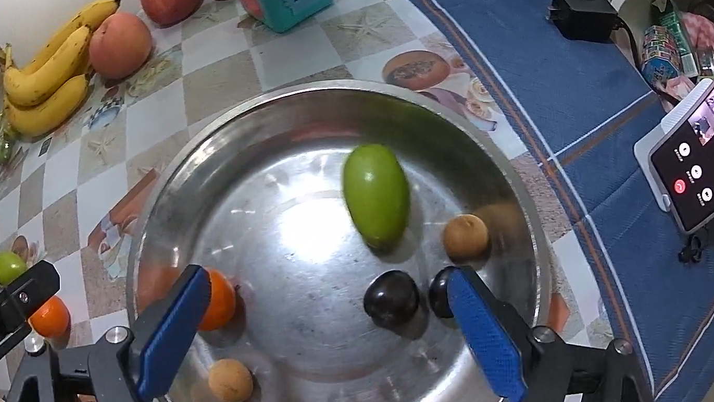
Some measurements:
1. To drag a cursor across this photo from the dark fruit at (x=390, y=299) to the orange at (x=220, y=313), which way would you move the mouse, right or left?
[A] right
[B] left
B
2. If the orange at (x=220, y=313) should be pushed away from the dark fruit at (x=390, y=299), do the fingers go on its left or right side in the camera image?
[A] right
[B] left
A
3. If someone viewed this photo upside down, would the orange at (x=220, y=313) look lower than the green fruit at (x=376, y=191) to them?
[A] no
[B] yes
A
